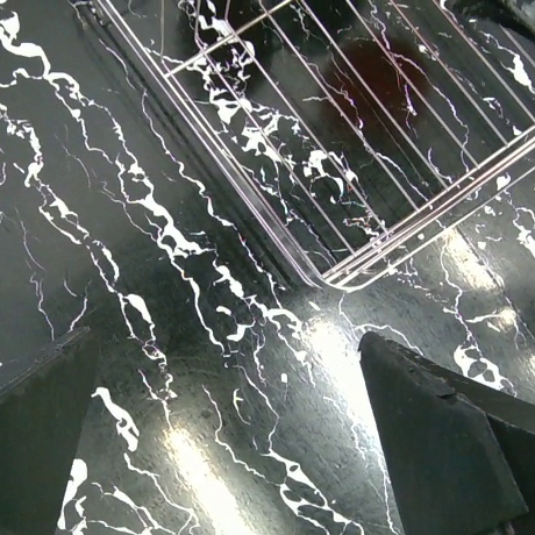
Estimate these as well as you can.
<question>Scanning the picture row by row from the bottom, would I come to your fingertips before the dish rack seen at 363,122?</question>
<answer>yes</answer>
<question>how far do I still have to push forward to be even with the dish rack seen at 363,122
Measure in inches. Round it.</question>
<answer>10 inches</answer>
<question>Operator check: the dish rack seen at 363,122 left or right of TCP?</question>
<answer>right</answer>
